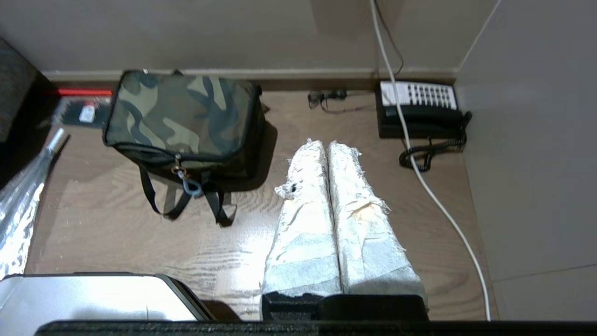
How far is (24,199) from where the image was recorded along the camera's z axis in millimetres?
752

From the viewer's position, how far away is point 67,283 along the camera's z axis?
1.413ft

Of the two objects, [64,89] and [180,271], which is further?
[64,89]

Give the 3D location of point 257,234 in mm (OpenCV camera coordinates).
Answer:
(-101, 152, 709)

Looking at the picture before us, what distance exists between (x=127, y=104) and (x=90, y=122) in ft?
0.98

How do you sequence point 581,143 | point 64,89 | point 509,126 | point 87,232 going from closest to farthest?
1. point 581,143
2. point 509,126
3. point 87,232
4. point 64,89

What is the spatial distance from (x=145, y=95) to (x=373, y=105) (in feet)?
1.90

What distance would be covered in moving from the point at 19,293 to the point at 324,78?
748 mm

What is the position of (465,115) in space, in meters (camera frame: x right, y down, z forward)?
(0.406, -0.134, 0.737)

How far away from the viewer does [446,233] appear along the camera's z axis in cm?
69.1

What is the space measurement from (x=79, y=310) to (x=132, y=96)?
1.439ft

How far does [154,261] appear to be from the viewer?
2.272 feet

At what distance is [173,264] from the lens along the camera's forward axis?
0.69 meters

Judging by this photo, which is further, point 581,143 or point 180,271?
point 180,271

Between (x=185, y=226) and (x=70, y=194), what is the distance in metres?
0.33

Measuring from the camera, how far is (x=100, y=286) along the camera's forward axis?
42.7 cm

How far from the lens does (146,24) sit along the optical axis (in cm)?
69.4

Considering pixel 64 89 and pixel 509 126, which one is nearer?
pixel 509 126

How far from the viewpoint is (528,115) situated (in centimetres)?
53.5

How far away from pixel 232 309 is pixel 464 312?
1.594ft

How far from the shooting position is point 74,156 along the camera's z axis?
0.82m

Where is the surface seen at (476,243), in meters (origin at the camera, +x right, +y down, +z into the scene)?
(0.399, 0.165, 0.679)

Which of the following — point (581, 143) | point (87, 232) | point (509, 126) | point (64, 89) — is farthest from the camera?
point (64, 89)
